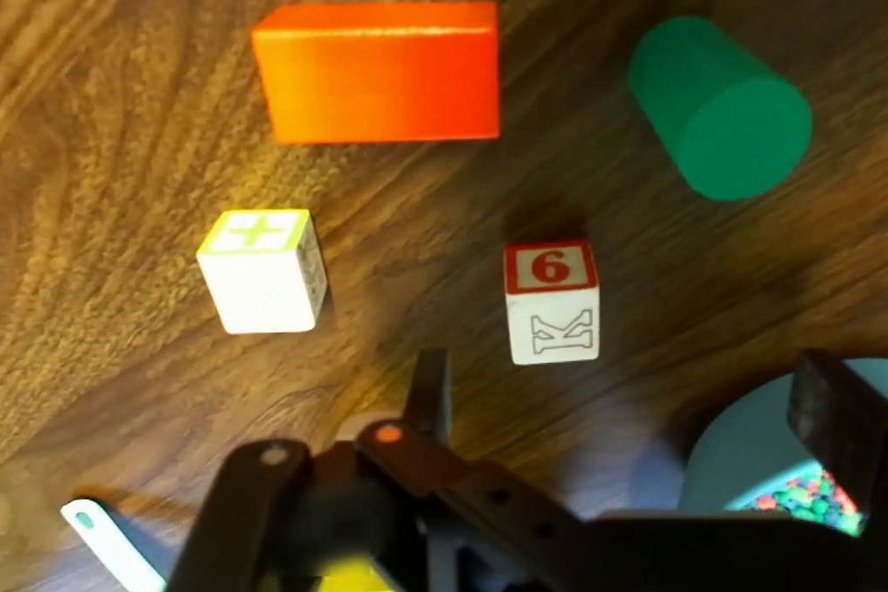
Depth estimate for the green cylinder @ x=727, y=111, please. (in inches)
5.3 in.
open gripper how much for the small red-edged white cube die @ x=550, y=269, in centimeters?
2.9 cm.
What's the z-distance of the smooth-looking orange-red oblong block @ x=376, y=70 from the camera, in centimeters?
15.8 cm.
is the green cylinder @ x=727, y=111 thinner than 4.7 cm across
Yes.
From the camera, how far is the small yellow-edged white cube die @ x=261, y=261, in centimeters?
19.1 cm.
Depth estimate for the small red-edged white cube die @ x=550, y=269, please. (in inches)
8.2 in.
